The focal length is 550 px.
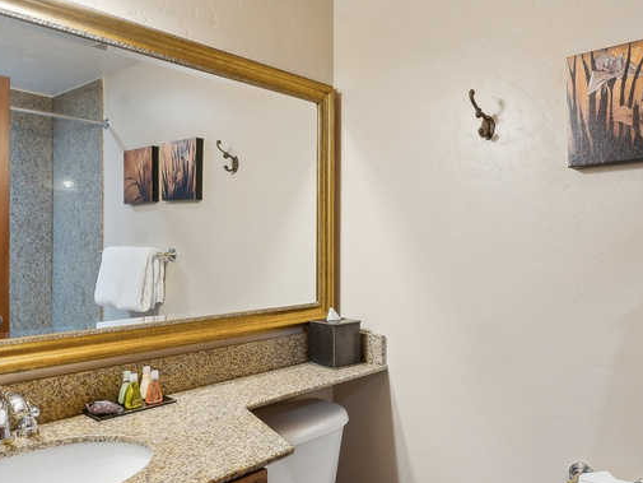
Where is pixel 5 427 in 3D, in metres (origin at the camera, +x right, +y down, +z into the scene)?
(-0.67, 0.40, 1.21)

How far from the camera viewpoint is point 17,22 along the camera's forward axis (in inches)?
53.2

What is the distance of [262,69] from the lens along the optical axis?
1.84 meters

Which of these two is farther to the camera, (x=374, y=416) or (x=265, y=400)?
(x=374, y=416)

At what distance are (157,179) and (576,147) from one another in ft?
3.83

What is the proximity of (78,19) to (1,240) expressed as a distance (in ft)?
1.88

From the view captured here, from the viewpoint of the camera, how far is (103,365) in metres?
1.49

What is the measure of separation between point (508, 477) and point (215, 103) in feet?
4.76

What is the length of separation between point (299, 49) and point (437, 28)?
49 centimetres

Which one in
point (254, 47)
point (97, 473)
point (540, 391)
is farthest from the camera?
point (254, 47)

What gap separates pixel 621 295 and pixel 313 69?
4.18ft

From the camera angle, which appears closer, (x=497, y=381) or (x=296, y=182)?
(x=497, y=381)

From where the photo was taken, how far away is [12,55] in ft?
4.44

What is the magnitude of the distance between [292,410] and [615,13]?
4.78 feet

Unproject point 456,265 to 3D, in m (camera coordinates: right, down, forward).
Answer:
(0.44, 0.08, 1.75)

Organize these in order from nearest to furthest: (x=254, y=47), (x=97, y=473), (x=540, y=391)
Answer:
(x=97, y=473) < (x=540, y=391) < (x=254, y=47)

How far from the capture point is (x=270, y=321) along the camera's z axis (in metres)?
1.87

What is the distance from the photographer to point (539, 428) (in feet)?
5.10

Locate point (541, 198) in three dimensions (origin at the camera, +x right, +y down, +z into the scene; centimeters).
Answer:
(64, -12, 156)

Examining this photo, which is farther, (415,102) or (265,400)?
(415,102)

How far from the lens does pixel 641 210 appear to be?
4.54ft

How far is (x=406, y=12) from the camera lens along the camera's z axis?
6.15 feet

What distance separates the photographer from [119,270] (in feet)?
5.02
